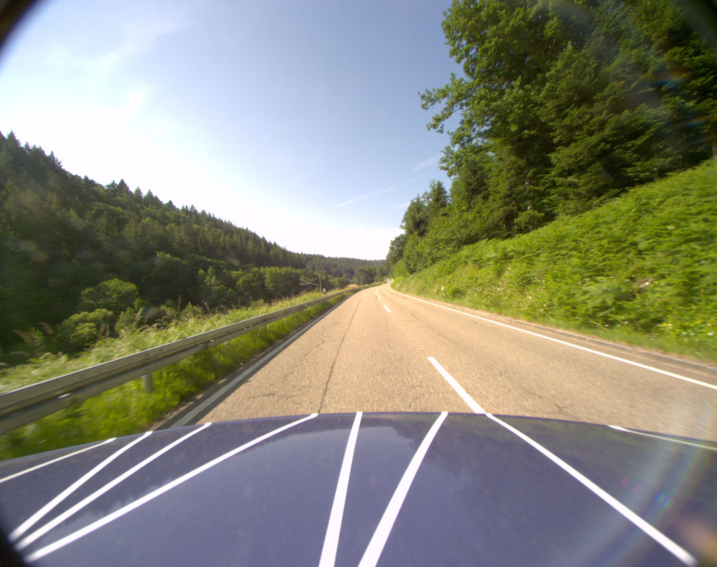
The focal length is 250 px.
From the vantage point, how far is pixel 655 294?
20.0ft

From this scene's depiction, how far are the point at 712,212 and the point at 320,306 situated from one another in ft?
47.6

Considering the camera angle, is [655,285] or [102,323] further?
[102,323]

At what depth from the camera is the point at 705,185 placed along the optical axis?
7.02 meters

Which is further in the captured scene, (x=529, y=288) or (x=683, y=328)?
(x=529, y=288)

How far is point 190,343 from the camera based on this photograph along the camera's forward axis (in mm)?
4630

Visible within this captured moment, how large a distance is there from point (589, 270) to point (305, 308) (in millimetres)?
10425

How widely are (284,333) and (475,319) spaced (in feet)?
24.7

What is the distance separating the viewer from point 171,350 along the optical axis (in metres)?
4.22

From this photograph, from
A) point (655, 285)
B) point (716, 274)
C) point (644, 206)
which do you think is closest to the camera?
point (716, 274)

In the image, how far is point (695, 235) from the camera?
6.02 metres

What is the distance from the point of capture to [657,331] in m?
5.35

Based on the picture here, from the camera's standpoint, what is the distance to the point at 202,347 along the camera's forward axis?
14.6 feet

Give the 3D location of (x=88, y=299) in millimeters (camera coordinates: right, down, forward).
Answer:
(-79064, 3953, 73479)

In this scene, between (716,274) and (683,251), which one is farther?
(683,251)

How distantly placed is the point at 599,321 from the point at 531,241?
6423 mm

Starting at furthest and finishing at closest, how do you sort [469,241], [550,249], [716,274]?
[469,241], [550,249], [716,274]

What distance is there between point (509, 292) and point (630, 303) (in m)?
4.21

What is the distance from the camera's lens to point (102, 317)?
70.2m

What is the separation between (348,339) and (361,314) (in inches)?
214

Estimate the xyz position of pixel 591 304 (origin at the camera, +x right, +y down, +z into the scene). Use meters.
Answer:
(5.97, 0.48, 6.50)

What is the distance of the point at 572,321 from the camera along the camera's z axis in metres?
7.04

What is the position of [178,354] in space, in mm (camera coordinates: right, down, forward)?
(-2809, 1057, 3903)
